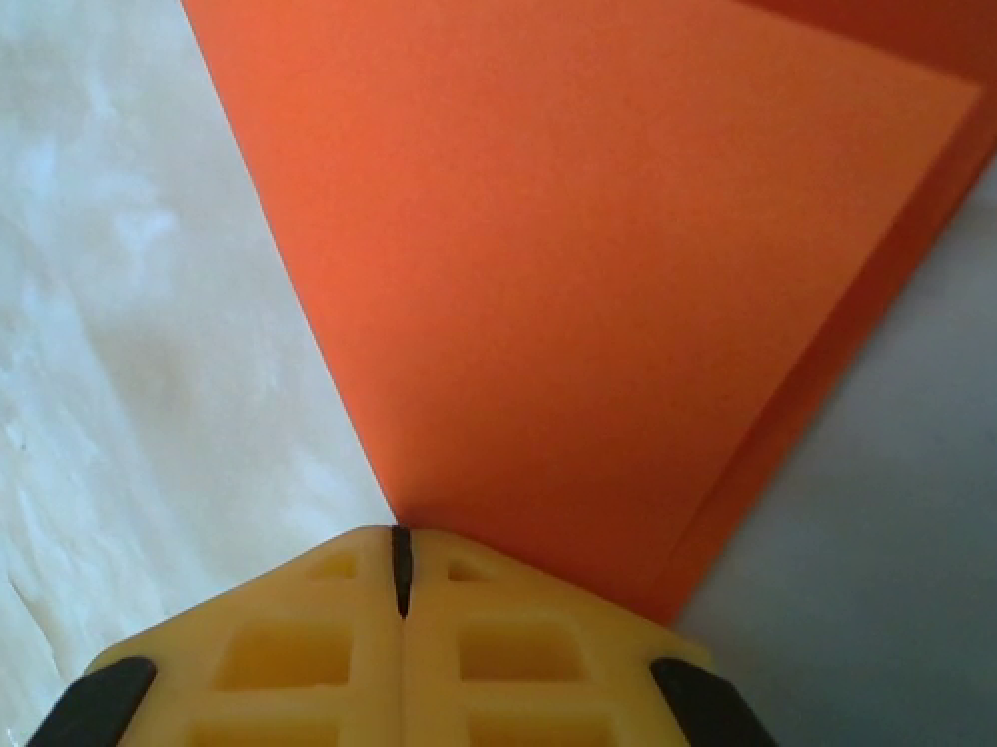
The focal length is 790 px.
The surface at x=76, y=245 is 0.00 meters above the work surface.
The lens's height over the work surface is 0.07 meters.
